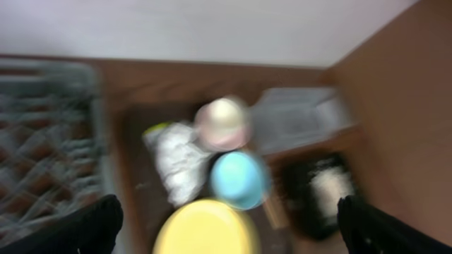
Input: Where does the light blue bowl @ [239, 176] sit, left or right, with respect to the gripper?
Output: Right.
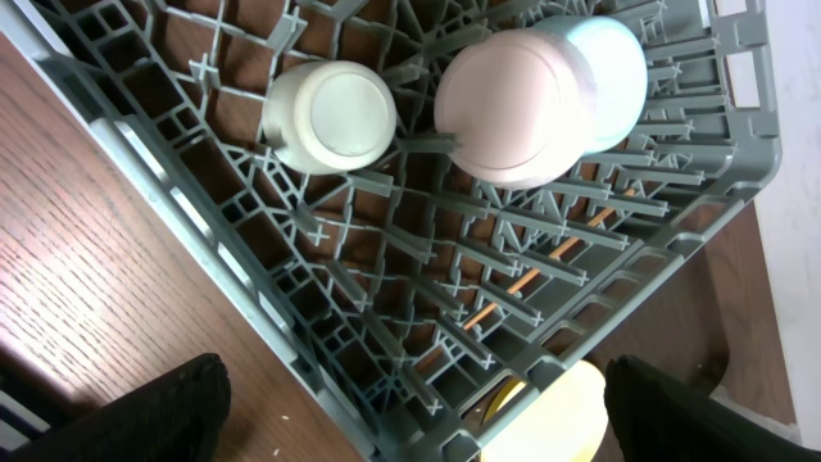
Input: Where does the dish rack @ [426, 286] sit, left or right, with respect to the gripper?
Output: Right.
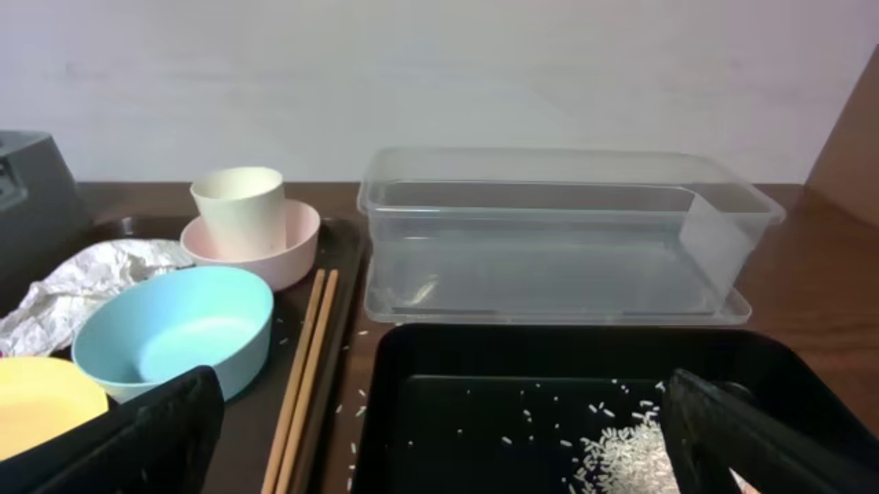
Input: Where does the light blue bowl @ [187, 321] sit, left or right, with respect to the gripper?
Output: Left.
